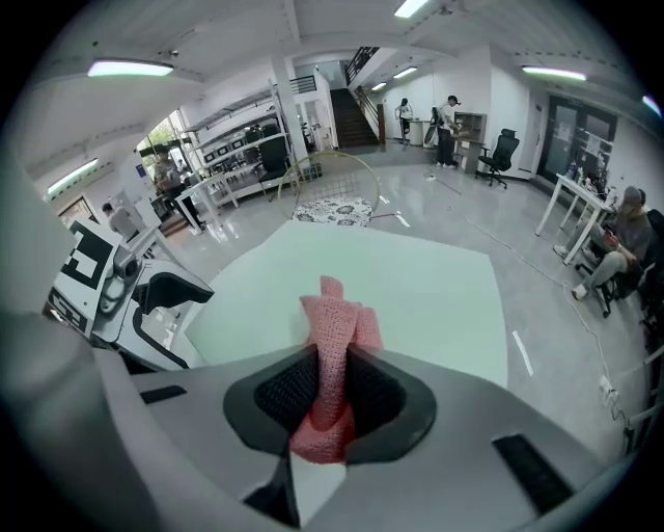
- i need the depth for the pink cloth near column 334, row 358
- 0.1 m
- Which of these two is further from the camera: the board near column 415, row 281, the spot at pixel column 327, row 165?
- the spot at pixel column 327, row 165
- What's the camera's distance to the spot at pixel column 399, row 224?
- 1.4 m
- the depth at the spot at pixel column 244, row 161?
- 2.5 m
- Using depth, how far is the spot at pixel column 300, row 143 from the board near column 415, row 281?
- 3.4 m
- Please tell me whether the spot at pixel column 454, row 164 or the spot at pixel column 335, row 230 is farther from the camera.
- the spot at pixel column 454, row 164
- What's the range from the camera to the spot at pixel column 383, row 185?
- 2.1 m
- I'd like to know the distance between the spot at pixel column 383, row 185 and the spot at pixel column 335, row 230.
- 2.4 m
